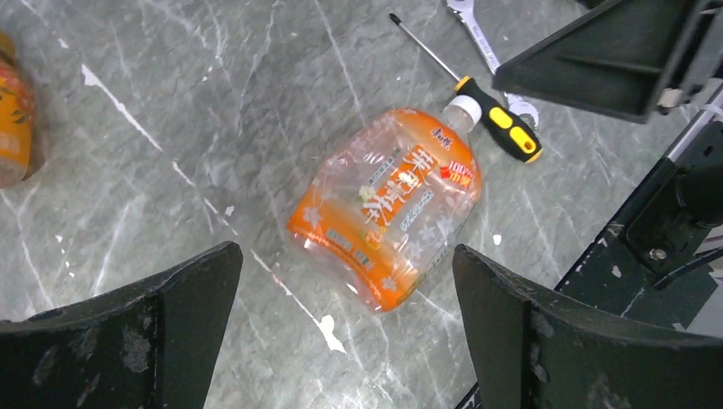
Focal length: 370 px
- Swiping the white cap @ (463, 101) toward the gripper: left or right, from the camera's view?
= left
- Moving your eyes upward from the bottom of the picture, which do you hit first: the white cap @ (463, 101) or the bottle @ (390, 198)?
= the bottle
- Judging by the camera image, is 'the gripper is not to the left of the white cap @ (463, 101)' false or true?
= false
